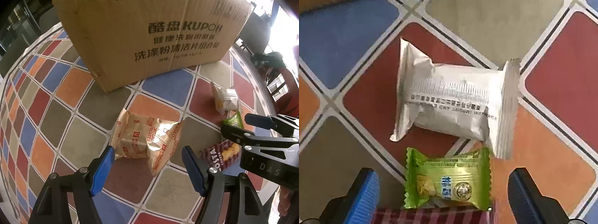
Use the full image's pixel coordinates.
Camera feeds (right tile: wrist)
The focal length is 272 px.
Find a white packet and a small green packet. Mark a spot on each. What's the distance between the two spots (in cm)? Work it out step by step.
White packet: at (453, 100), depth ≈ 12.1 cm
Small green packet: at (449, 184), depth ≈ 12.4 cm
Difference across the image ≈ 3.9 cm
Depth difference = 12.4 - 12.1 = 0.3 cm
Total distance = √(difference across the image² + depth difference²) = √(3.9² + 0.3²) = 3.9 cm
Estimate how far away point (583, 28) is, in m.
0.15
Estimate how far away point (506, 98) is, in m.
0.13
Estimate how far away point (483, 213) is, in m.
0.12
